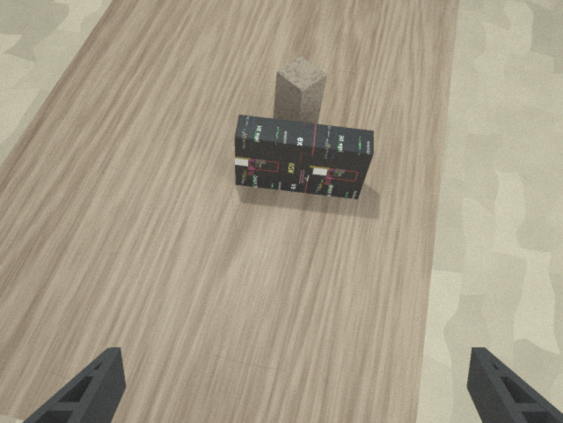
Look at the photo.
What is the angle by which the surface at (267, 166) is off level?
Around 90°
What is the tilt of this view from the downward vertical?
Around 32°
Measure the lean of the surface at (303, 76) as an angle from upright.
Around 90°
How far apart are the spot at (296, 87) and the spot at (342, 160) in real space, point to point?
Around 0.073 meters
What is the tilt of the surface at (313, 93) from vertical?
Around 0°
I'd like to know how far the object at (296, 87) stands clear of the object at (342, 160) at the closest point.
Around 0.024 meters
